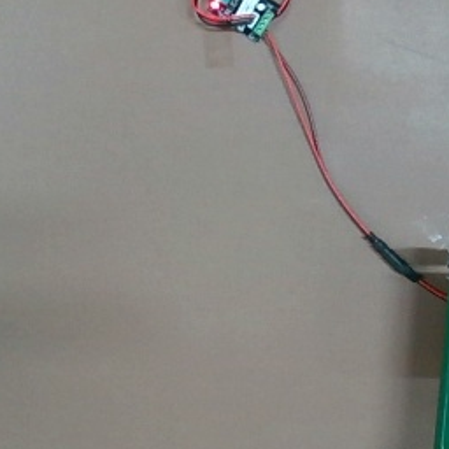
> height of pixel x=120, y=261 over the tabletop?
0.000 m
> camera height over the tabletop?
0.576 m
